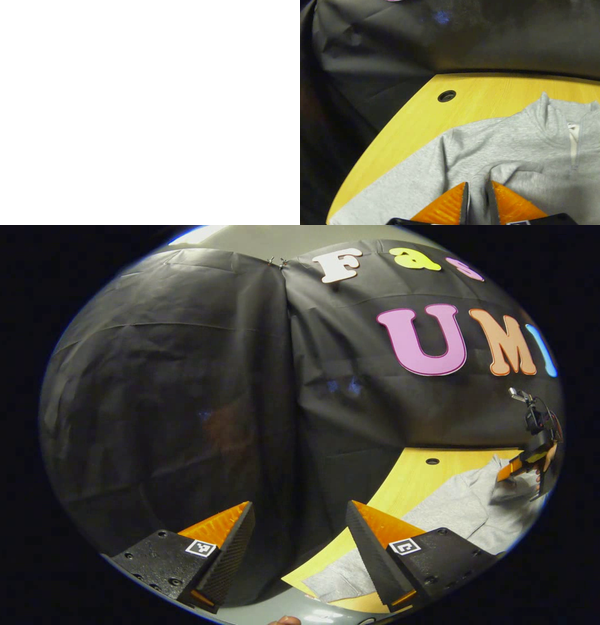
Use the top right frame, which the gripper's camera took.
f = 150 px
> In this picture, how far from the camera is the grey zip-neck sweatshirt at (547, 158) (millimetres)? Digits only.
166
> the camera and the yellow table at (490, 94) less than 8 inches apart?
no
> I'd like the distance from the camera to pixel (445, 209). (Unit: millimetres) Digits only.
87
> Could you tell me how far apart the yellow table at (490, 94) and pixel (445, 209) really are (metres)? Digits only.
0.315
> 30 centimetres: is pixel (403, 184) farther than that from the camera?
no
